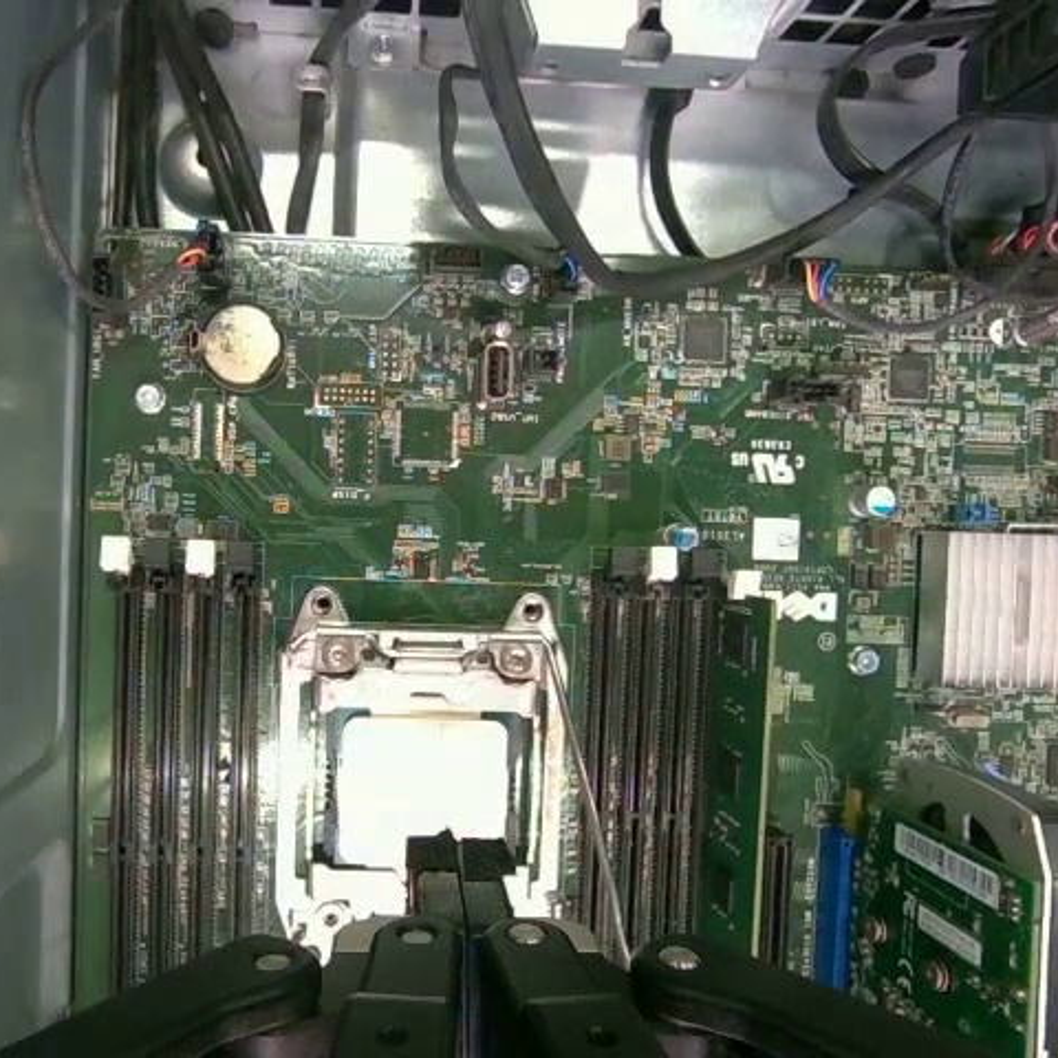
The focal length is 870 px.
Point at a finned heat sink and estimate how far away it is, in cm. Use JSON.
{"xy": [1006, 607], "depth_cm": 23.3}
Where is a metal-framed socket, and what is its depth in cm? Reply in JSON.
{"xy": [311, 761], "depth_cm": 23.1}
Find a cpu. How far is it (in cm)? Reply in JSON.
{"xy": [424, 787], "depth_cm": 22.9}
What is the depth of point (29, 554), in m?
0.202
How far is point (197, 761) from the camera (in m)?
0.231
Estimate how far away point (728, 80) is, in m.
0.161
